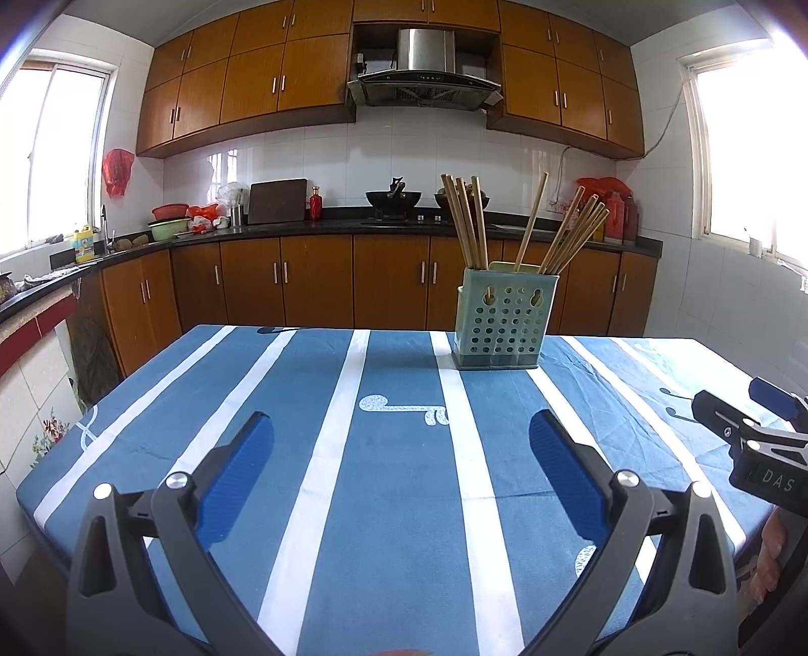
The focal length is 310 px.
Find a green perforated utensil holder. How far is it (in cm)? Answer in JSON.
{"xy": [503, 308], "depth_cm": 40.6}
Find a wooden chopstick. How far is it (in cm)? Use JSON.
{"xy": [478, 197], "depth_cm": 30.9}
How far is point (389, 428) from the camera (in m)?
0.317
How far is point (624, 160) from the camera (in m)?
1.707
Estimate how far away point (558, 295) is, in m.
1.630
